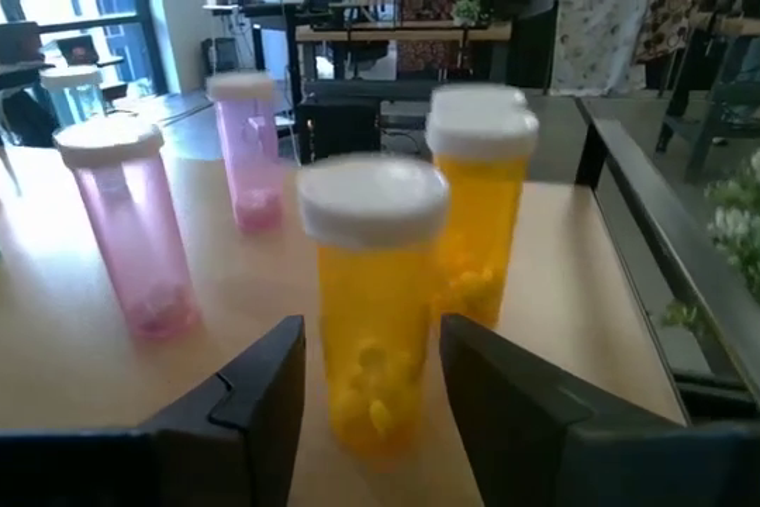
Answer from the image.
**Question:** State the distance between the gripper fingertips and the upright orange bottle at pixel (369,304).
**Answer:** 28 mm

